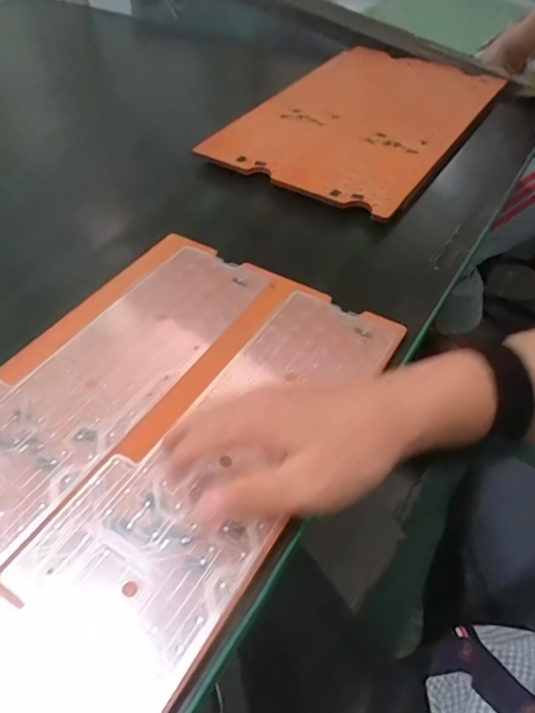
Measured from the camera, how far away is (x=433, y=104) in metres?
0.728

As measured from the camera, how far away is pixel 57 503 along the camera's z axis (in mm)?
361

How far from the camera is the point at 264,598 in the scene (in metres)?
0.335

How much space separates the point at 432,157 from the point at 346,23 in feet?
1.291

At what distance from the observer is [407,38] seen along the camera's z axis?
32.87 inches

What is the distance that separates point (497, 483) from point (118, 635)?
541 millimetres

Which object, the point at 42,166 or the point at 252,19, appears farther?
the point at 42,166

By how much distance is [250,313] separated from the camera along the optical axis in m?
0.488

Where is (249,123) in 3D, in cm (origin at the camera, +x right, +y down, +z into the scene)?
(-2.4, -30.7, 68.4)

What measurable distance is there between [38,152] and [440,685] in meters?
2.603

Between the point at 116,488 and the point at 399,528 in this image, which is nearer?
the point at 116,488

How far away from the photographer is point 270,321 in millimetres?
483

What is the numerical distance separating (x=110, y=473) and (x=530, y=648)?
1.098 feet

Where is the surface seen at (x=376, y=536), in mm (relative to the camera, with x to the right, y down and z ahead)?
(238, 392, 1131)

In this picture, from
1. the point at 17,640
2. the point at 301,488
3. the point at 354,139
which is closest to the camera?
the point at 301,488

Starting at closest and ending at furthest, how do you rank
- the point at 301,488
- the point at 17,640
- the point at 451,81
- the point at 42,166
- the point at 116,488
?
the point at 301,488 → the point at 17,640 → the point at 116,488 → the point at 451,81 → the point at 42,166

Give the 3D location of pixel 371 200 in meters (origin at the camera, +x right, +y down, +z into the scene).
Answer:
(0.120, -0.180, 0.597)

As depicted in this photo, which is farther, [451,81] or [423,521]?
[423,521]

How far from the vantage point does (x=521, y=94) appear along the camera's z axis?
2.651 feet

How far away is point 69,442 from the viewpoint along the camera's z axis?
1.288 ft

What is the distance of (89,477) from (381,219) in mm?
404

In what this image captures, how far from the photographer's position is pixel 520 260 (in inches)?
53.78

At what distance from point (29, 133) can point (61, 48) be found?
0.492 m
